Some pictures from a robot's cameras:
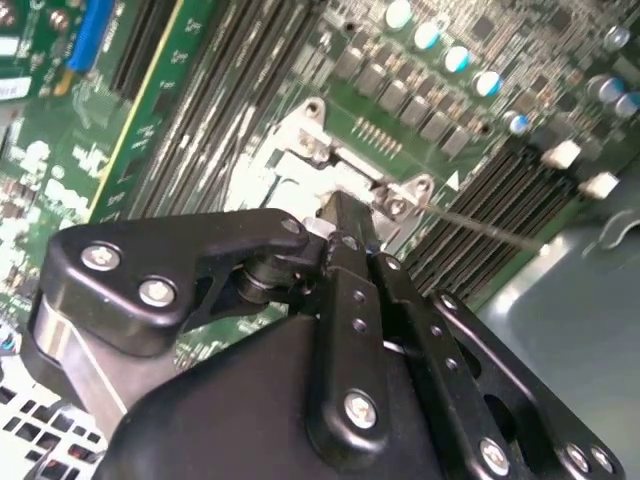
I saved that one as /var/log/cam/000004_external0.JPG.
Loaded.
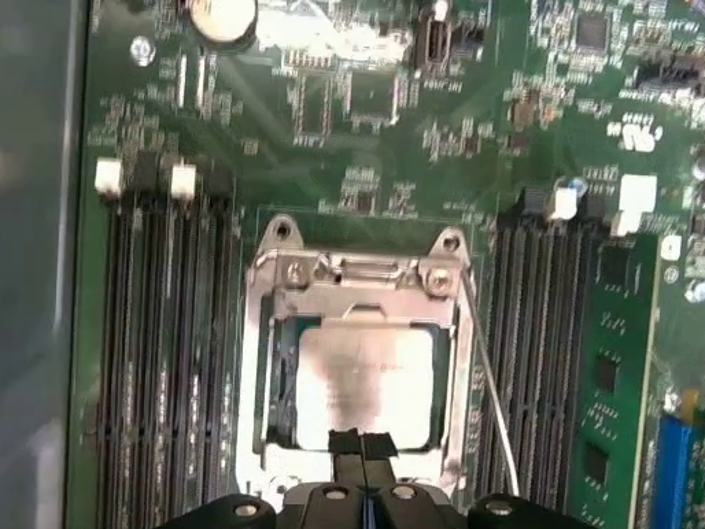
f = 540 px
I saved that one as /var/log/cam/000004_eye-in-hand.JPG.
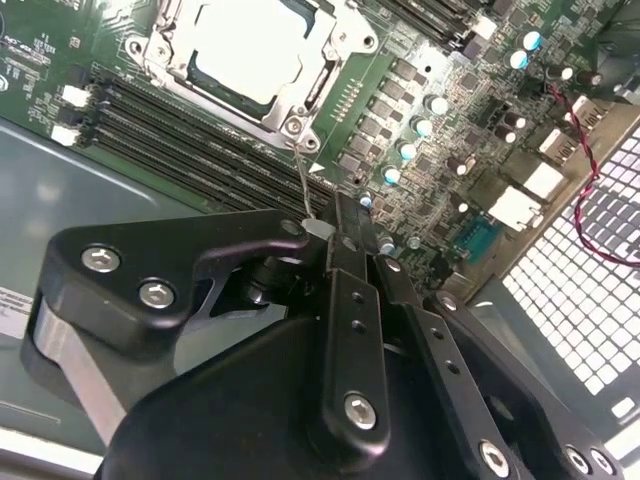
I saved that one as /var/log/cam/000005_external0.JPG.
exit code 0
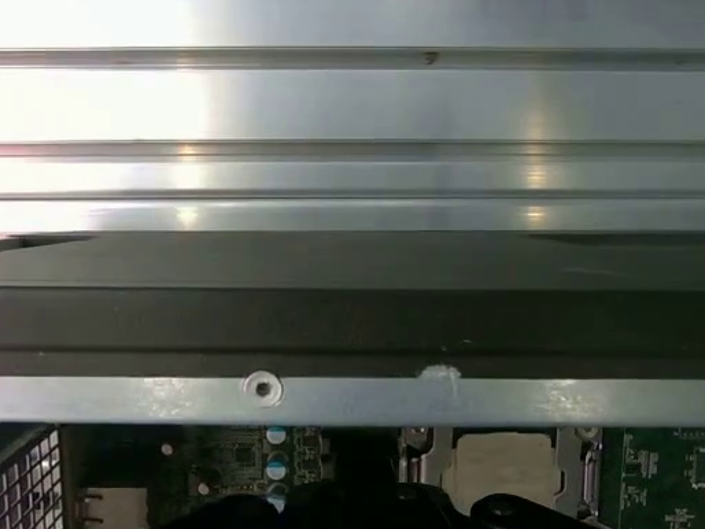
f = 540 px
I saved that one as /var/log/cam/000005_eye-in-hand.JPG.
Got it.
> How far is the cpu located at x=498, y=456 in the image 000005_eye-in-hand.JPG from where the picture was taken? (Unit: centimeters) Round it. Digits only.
23
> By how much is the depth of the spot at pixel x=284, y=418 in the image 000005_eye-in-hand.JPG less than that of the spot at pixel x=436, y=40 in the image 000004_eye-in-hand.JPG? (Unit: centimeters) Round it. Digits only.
9
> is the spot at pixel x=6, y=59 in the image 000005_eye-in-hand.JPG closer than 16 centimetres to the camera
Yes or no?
no
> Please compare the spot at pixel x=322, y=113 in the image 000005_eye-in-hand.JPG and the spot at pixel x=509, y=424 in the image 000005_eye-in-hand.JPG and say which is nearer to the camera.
spot at pixel x=509, y=424 in the image 000005_eye-in-hand.JPG
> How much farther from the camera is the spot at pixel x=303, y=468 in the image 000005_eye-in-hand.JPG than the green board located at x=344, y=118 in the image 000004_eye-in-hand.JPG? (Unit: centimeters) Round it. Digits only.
5
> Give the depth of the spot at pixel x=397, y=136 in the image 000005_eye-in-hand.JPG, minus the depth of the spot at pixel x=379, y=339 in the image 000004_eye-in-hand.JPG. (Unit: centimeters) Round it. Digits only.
7
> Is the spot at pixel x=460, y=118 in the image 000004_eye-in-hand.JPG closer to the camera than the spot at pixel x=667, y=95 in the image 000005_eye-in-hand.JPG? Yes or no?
yes
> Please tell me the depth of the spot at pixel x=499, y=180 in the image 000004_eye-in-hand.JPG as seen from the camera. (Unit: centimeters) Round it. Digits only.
19
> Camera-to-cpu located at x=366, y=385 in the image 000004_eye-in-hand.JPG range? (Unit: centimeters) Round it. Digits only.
18
